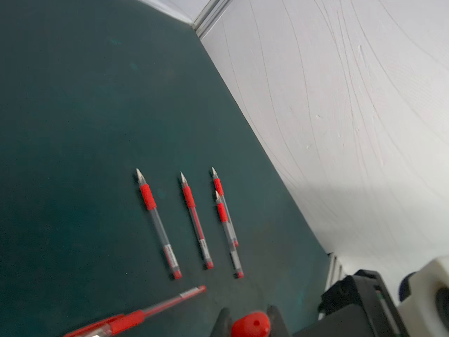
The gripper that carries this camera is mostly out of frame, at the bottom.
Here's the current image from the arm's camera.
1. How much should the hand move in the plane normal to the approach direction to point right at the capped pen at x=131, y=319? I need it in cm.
10.9 cm to the left / 11.1 cm down
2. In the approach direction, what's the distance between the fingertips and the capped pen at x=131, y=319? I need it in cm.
8.2 cm
